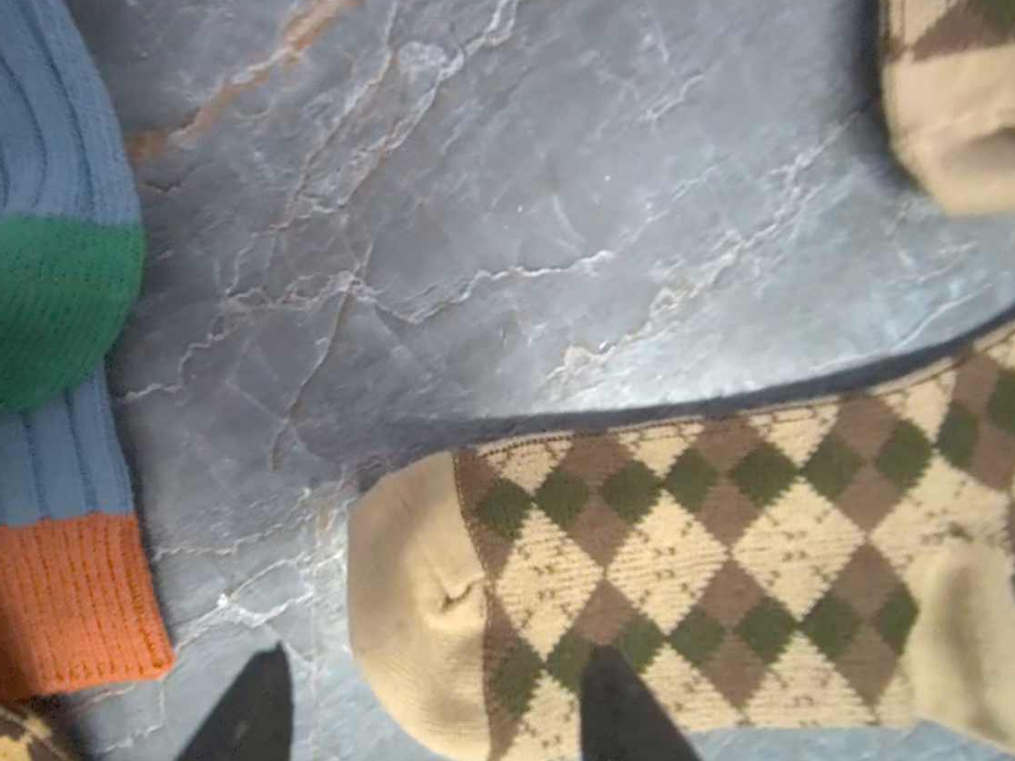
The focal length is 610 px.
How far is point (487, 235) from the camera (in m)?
0.137
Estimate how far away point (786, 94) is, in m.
0.132
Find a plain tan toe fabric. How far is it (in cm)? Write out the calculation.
Pixel: (417, 581)
Edge pixels: (415, 463), (419, 741)
Apparent size = sqrt((419 - 415)^2 + (741 - 463)^2) = 278 px
Real size: about 6.1 cm
Depth = focal length * real size / apparent size = 610 * 6.1 / 278 = 13.4 cm
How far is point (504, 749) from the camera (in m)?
0.142
